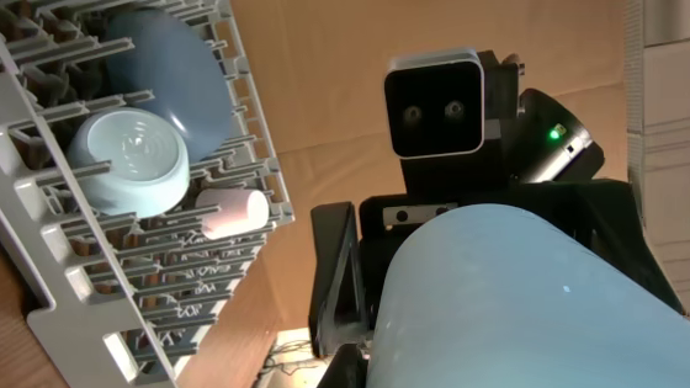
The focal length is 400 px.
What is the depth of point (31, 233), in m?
0.319
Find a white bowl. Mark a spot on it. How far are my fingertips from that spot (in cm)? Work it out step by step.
Where the fingertips would meet: at (366, 364), depth ≈ 9.5 cm
White bowl: at (125, 136), depth ≈ 39.5 cm
Ahead = object depth − fingertip depth = 39.5 − 9.5 = 30.0 cm
Right of the fingertips ≈ -24.3 cm
Down from the fingertips ≈ -11.9 cm
Total distance = √(ahead² + right² + down²) = √(30.0² + (-24.3)² + (-11.9)²) = 40.4 cm
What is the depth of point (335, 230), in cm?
17.0
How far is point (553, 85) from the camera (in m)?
0.742
